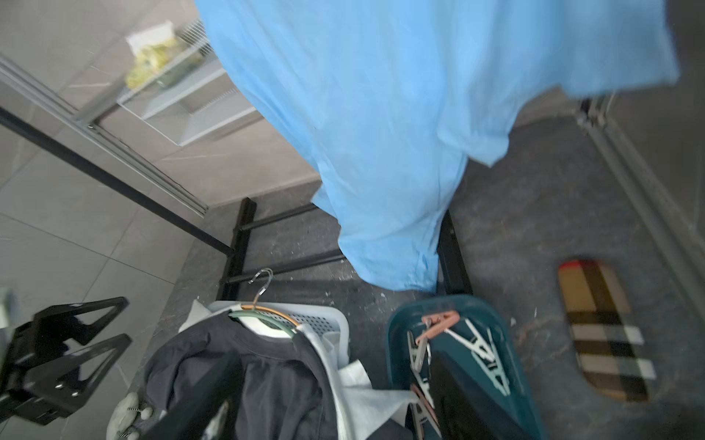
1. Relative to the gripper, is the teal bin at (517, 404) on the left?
No.
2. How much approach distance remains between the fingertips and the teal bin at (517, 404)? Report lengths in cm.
12.5 cm.
